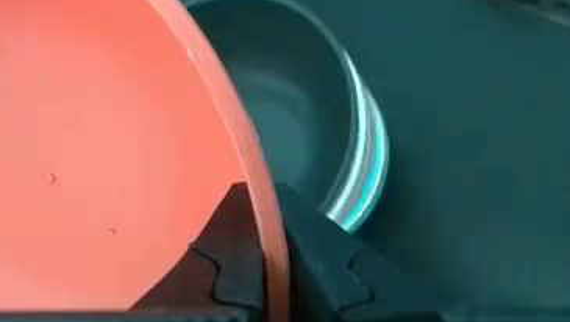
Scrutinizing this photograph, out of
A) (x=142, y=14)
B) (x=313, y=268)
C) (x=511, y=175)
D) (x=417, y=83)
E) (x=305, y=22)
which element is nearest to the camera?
(x=313, y=268)

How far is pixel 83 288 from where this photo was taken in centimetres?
12.9

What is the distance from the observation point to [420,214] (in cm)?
41.2

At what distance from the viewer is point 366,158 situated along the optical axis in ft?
0.854

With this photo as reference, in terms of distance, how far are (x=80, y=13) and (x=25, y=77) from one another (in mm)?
26

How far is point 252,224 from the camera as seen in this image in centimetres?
8.4

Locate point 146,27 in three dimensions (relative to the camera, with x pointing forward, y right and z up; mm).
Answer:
(97, -28, 27)

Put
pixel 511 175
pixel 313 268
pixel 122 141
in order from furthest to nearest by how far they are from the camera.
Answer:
pixel 511 175, pixel 122 141, pixel 313 268

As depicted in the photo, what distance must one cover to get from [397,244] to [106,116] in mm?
331

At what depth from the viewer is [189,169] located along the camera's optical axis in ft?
0.360

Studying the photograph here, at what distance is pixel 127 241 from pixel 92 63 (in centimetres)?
4.5

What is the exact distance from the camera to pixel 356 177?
10.19 inches

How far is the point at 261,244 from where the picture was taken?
7.8cm

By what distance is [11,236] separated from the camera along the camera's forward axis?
0.132m

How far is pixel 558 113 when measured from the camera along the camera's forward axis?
0.400 m

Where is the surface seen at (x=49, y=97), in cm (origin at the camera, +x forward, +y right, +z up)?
(11.6, -5.7, 1.5)

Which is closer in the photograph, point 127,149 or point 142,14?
point 142,14

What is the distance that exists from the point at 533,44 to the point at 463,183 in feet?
0.406

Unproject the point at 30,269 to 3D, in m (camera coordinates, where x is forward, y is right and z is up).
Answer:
(0.133, -0.070, -0.030)

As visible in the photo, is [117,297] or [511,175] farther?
[511,175]

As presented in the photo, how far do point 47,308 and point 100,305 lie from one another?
1.6 cm

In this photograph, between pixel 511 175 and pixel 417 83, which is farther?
pixel 417 83

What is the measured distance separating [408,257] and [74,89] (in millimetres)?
337
